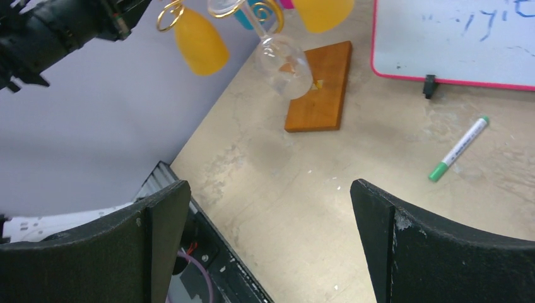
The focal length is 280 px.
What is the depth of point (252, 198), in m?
0.598
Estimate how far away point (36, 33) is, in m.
0.311
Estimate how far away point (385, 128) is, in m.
0.496
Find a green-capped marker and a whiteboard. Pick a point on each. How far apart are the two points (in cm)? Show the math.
Green-capped marker: pixel (480, 124), depth ≈ 40.5 cm
Whiteboard: pixel (459, 40), depth ≈ 40.2 cm
Gap across the image ≈ 12.9 cm
Depth gap = 40.5 - 40.2 = 0.3 cm
Total distance = √(gap across the image² + depth gap²) = √(12.9² + 0.3²) = 12.9 cm
